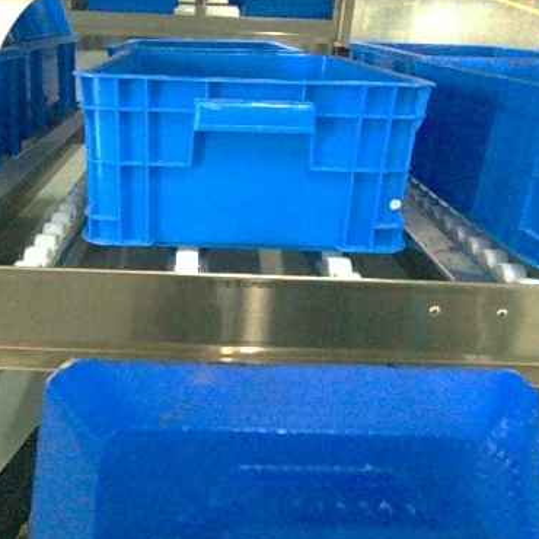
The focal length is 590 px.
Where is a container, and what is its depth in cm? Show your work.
Position in the image: (277, 150)
Endpoints: (86, 145), (409, 154)
Size in the image = sqrt((409 - 86)^2 + (154 - 145)^2) = 323 px
Actual size: about 29.6 cm
Depth = focal length * actual size / size in the image = 590 * 29.6 / 323 = 54.1 cm
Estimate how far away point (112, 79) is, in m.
0.505
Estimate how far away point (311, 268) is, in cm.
58.9
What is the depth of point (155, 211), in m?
0.562
